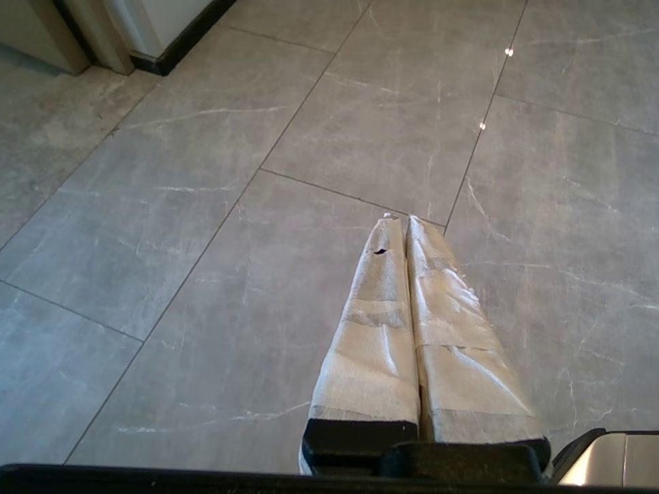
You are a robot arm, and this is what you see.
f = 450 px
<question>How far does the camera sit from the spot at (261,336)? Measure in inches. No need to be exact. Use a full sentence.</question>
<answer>The distance between the lens and the spot at (261,336) is 31 in.</answer>
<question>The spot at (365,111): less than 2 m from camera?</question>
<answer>yep</answer>
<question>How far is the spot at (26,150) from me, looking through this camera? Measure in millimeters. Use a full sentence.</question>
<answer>The camera sees the spot at (26,150) at a depth of 1066 mm.</answer>
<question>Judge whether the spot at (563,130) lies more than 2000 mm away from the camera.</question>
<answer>nope</answer>
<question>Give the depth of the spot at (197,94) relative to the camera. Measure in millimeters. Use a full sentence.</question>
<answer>The spot at (197,94) sits 1134 mm from the camera.</answer>
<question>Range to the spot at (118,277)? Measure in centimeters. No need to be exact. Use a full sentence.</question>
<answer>The distance from the camera to the spot at (118,277) is 87 cm.</answer>
